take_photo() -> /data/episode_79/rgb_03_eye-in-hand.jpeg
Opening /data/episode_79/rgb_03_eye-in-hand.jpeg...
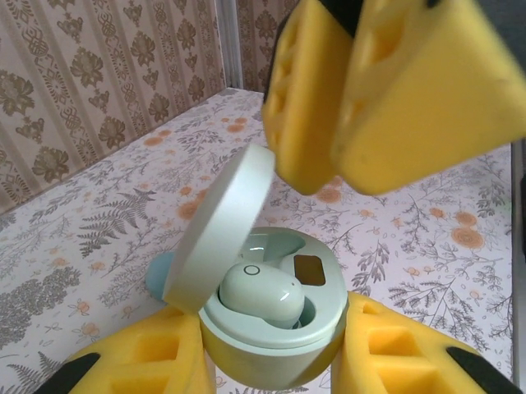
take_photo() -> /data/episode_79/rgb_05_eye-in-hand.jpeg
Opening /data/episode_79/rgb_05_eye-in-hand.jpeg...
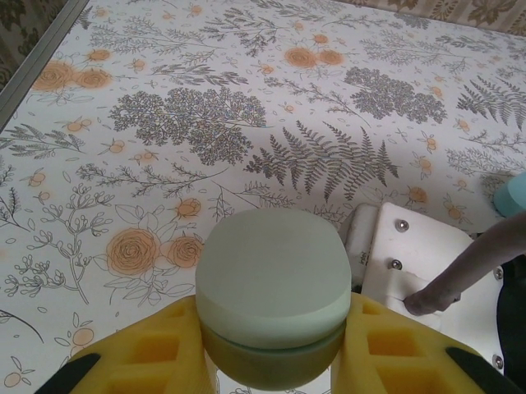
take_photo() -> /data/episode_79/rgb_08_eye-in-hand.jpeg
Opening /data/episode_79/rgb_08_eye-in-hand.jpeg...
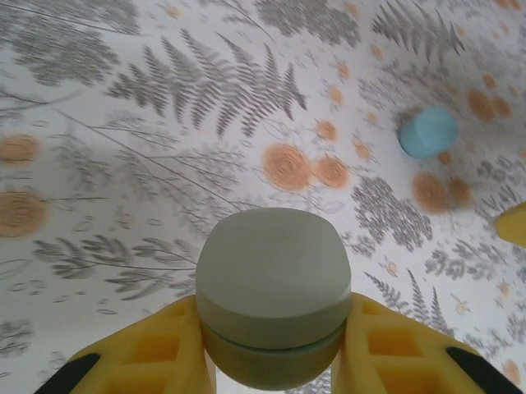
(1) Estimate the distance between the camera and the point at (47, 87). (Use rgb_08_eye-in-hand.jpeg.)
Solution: roughly 0.205 meters
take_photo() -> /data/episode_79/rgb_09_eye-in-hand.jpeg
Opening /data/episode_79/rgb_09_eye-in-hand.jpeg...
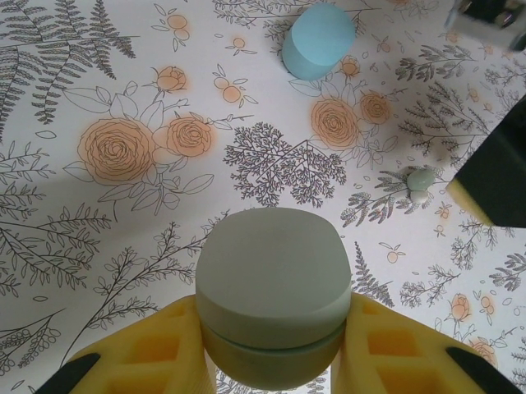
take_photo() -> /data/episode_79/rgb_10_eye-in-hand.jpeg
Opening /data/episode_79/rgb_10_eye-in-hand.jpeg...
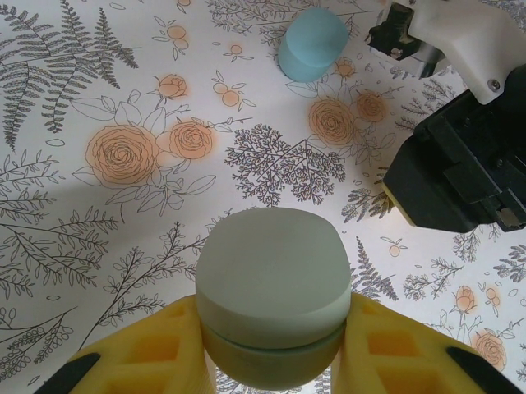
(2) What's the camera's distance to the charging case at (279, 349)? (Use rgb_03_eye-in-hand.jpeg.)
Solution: roughly 0.066 meters
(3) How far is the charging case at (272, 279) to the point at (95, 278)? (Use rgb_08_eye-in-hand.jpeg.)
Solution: roughly 0.148 meters
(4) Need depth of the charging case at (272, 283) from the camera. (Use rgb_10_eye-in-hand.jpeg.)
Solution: roughly 0.070 meters
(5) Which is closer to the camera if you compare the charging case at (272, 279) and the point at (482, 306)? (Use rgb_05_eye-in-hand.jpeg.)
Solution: the charging case at (272, 279)
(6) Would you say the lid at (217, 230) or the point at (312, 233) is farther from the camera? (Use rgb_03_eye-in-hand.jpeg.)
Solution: the point at (312, 233)
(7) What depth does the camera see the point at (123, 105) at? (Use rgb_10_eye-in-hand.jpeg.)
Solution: roughly 0.197 meters
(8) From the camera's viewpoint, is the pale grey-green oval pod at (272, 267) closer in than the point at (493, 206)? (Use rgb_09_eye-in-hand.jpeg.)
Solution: yes
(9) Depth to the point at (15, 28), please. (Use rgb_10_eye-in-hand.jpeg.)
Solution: roughly 0.191 meters
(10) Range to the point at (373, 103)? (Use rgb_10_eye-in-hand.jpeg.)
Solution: roughly 0.260 meters
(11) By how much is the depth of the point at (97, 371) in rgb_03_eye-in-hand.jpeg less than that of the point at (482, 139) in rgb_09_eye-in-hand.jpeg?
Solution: 0.228 meters
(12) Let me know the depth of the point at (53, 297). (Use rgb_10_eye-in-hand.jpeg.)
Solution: roughly 0.158 meters
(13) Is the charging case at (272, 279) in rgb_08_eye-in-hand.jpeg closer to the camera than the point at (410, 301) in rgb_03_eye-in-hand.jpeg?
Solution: yes
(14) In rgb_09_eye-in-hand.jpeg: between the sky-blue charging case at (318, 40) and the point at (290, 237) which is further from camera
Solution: the sky-blue charging case at (318, 40)
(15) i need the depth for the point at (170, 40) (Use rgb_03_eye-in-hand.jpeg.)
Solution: roughly 0.757 meters
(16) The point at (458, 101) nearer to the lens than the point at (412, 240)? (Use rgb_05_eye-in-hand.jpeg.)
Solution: no
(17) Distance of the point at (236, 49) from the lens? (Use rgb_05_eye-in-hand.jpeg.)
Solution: roughly 0.396 meters
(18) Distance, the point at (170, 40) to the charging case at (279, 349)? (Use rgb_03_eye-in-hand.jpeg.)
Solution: roughly 0.835 meters
